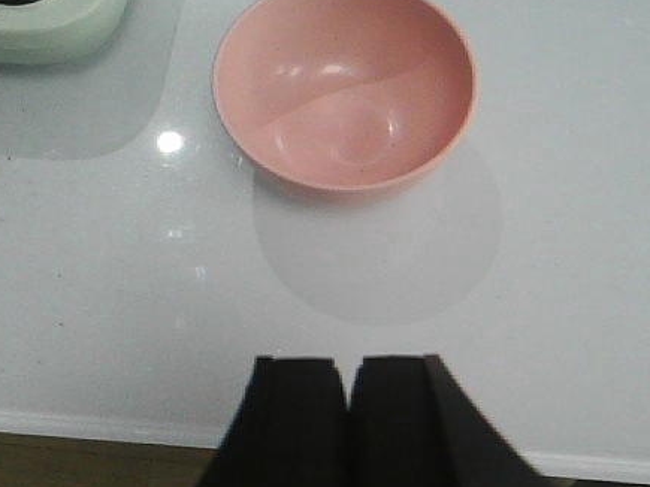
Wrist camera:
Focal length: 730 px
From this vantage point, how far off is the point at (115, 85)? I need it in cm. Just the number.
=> 44
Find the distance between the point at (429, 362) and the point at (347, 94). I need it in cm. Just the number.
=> 32
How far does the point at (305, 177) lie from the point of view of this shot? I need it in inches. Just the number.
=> 16
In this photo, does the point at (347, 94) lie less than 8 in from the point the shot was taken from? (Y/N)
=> N
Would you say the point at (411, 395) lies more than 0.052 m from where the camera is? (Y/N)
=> Y
